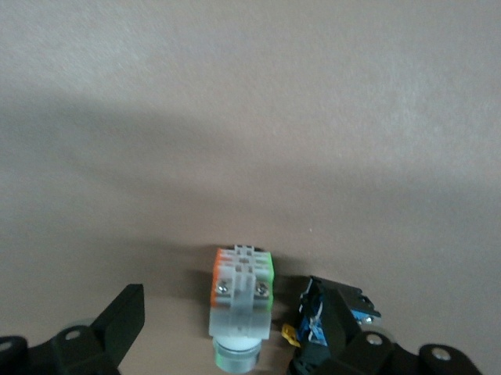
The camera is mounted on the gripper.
1. How far is the black-bodied switch at (314, 301) laterally from where the fingertips are? No need to be exact.
Something like 43mm to the right.
2. Give me the range from the camera to the black-bodied switch at (314, 301). No need to be exact.
About 163mm from the camera.
